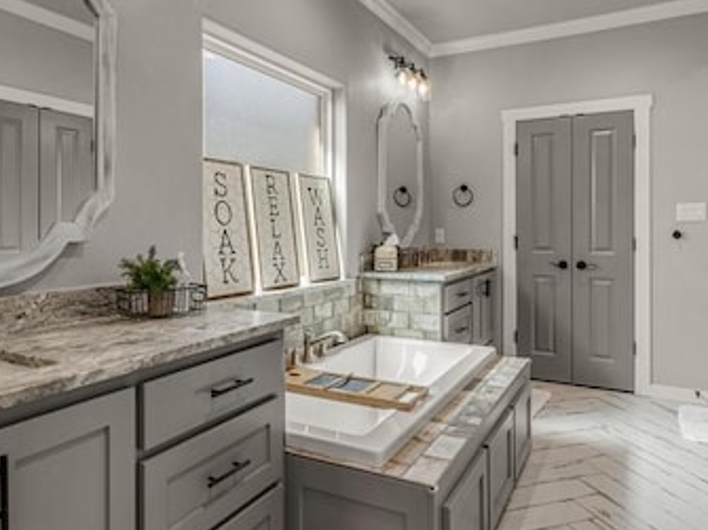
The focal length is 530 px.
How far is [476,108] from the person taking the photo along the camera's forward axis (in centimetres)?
435

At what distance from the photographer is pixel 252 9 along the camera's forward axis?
2510mm

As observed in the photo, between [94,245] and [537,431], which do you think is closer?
[94,245]

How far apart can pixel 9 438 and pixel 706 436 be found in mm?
3439

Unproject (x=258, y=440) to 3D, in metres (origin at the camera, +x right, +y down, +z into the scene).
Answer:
(-0.28, 0.53, 1.73)

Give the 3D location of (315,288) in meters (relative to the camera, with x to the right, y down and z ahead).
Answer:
(-0.19, 0.11, 2.96)

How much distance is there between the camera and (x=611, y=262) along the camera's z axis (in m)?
3.88

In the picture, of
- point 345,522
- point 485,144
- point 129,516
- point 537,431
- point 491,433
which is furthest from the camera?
point 485,144

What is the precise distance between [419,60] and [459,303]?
2.13m

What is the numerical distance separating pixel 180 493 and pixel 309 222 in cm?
182

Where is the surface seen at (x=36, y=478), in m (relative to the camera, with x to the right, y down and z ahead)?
(-0.63, 0.42, 1.17)

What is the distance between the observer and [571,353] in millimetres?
4106

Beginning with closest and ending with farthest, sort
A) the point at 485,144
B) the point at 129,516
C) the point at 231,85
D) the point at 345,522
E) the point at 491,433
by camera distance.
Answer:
the point at 129,516 < the point at 345,522 < the point at 491,433 < the point at 231,85 < the point at 485,144

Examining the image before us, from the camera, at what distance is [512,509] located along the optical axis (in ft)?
7.88

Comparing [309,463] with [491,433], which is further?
[491,433]

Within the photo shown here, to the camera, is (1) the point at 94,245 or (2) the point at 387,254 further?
(2) the point at 387,254

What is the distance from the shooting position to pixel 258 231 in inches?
106

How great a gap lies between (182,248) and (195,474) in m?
0.99

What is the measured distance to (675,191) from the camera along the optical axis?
11.8 ft

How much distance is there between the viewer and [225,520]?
1630mm

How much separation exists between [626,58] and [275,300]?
3138 mm

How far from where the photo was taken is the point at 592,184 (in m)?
3.90

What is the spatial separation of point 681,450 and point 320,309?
2.17 m
